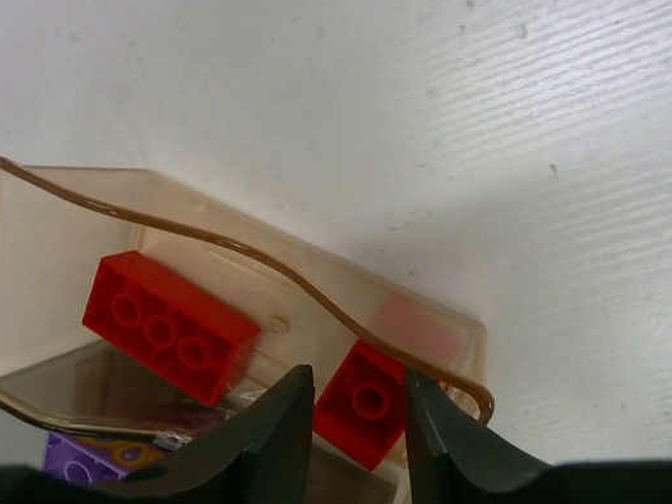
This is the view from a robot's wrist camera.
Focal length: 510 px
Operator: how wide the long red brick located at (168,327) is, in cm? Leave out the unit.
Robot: 3.6
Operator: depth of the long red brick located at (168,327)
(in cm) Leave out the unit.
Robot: 19.1
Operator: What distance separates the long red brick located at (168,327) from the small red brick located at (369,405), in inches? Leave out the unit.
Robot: 3.2
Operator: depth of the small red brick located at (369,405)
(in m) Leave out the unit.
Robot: 0.178
